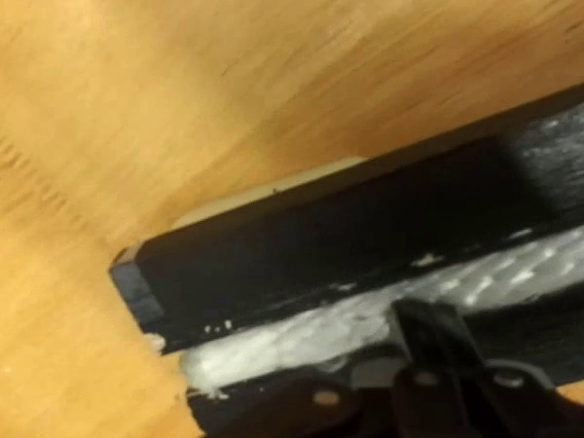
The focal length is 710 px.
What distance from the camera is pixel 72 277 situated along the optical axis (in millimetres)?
240

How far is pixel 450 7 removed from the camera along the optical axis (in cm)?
19.8

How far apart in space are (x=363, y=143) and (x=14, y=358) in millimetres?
147

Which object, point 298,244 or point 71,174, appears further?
point 71,174

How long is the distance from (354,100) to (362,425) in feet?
0.372

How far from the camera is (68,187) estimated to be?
228 millimetres

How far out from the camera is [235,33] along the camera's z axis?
0.674ft

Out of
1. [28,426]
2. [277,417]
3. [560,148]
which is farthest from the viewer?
[28,426]

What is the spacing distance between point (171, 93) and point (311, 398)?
0.407 ft

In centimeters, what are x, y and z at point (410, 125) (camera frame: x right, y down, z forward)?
(3.4, -2.7, 21.0)

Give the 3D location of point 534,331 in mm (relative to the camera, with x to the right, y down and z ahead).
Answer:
(57, 27, 166)

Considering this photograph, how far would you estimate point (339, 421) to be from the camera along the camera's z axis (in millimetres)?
113

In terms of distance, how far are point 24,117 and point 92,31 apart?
0.035m

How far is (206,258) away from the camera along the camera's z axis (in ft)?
0.549

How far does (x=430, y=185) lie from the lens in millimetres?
157

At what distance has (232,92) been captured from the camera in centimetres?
21.2

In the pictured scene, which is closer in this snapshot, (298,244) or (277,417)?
(277,417)

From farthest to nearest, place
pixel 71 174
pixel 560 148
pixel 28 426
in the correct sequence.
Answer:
pixel 28 426 → pixel 71 174 → pixel 560 148

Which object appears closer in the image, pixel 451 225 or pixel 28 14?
pixel 451 225

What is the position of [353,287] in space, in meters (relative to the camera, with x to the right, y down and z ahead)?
(0.015, 0.016, 0.166)

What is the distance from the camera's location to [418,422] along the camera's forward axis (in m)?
0.108

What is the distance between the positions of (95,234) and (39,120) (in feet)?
0.128

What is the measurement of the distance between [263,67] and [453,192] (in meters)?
0.077
